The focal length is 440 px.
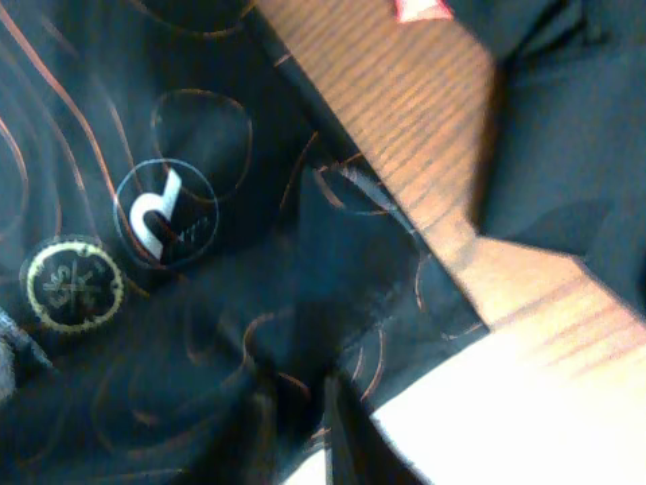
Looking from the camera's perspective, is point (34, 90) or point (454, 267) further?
point (454, 267)

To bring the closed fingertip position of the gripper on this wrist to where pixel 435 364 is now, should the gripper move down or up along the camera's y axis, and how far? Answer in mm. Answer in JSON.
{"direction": "down", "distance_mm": 25}

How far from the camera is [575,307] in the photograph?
0.728 ft

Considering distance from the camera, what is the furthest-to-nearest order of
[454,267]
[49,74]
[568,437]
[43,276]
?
[568,437], [454,267], [43,276], [49,74]

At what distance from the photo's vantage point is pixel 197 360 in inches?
7.62

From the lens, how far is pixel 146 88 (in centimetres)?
16.4

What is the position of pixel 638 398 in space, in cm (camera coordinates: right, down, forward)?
(16.8, 8.3, 24.2)

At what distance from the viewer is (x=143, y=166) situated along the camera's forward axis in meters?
0.172

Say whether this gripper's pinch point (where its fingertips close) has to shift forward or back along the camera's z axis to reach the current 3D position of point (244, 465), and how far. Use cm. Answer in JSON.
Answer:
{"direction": "back", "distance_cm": 3.5}

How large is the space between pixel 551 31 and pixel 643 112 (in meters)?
0.050

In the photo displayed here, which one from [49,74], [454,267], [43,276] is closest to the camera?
[49,74]

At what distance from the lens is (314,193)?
0.185 metres

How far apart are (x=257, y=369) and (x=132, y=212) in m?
0.088

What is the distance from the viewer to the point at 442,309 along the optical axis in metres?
0.209

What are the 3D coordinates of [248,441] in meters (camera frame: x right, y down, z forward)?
(-0.011, 0.030, 0.065)

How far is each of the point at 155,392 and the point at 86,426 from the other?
0.117 feet

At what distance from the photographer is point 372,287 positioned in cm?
19.8

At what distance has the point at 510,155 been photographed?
183 mm

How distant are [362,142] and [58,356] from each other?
16.3cm

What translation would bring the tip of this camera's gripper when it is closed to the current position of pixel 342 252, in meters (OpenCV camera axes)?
(0.014, -0.030, 0.097)

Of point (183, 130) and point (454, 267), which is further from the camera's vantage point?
point (454, 267)

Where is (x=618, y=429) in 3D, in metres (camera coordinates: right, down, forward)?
(0.160, 0.101, 0.246)

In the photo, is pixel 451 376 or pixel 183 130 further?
pixel 451 376

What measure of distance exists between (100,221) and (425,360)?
162 millimetres

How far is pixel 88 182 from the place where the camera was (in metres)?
0.169

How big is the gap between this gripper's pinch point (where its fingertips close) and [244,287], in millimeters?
100

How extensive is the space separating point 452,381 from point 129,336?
157 millimetres
